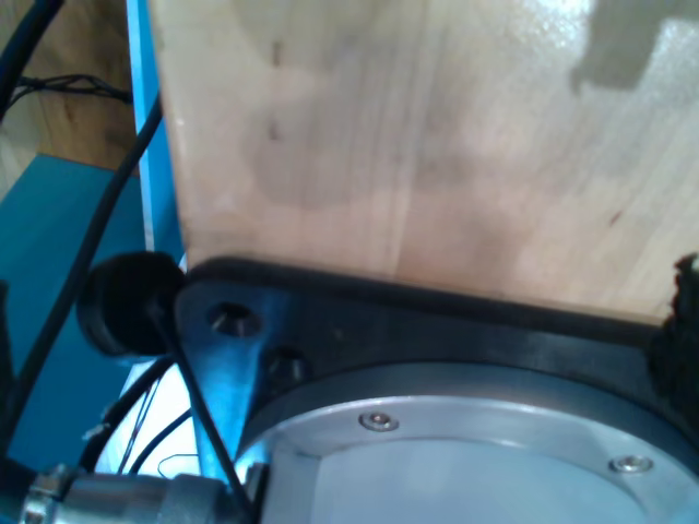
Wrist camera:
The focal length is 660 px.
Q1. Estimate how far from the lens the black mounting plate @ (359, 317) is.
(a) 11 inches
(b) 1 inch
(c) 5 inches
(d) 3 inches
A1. (c)

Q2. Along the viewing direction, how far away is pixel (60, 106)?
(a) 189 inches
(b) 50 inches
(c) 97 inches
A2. (b)

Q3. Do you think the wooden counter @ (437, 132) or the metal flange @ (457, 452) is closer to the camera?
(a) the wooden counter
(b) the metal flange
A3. (a)

